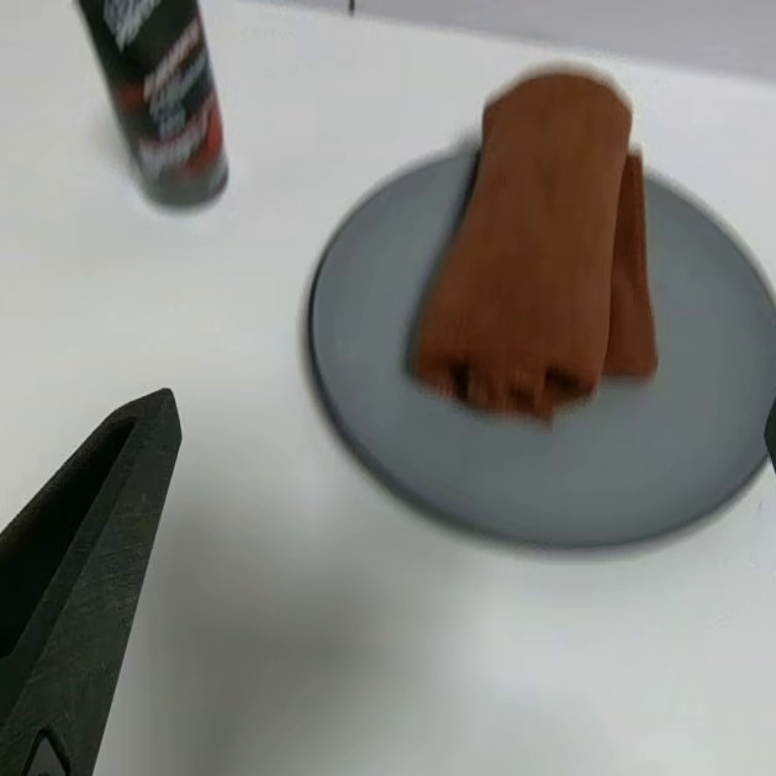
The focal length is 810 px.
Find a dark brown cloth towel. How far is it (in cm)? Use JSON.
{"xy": [534, 322], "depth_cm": 32.9}
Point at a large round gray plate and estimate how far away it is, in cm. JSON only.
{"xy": [600, 479], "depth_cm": 35.4}
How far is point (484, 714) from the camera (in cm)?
30.7
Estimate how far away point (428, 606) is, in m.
0.327
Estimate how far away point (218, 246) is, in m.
0.413
